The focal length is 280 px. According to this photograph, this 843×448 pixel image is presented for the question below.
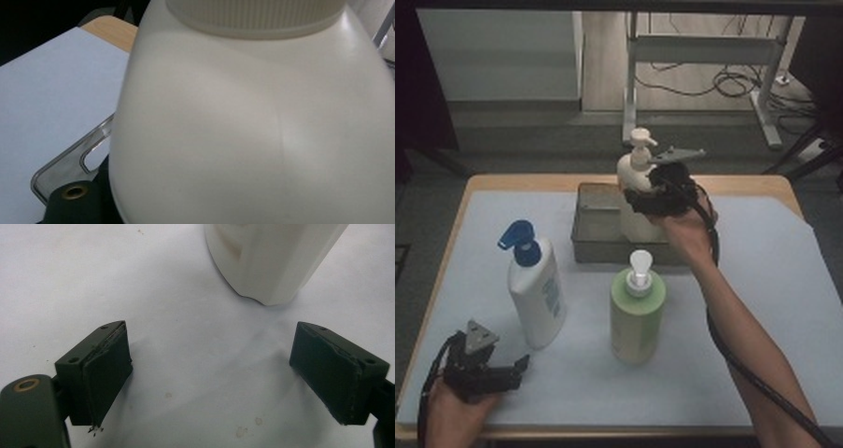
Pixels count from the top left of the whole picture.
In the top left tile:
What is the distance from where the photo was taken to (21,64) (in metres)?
0.398

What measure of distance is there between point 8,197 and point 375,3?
6.907ft

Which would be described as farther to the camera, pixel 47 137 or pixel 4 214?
pixel 47 137

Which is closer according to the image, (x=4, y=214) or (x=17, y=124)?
(x=4, y=214)

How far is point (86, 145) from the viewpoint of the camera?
220 mm

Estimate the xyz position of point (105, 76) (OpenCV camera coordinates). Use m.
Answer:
(-0.123, -0.048, 0.379)

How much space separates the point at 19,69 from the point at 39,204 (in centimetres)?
21.7

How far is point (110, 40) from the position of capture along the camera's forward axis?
451 mm

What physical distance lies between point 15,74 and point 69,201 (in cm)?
38.3

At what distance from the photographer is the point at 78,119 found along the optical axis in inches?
12.95

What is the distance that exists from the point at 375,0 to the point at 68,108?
2.043 m

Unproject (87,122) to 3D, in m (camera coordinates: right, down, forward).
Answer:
(-0.127, 0.012, 0.327)

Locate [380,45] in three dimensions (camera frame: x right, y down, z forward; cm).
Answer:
(93.8, -34.1, 139.4)

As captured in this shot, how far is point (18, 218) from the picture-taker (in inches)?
9.91

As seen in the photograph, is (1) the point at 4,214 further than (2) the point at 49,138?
No

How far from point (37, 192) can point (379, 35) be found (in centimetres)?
160.2

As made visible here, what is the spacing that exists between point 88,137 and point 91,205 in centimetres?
15.7

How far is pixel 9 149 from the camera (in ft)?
0.995

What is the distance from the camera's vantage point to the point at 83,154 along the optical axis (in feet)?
0.729

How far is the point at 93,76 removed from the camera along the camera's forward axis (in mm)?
379

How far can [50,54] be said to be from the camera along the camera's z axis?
412 millimetres
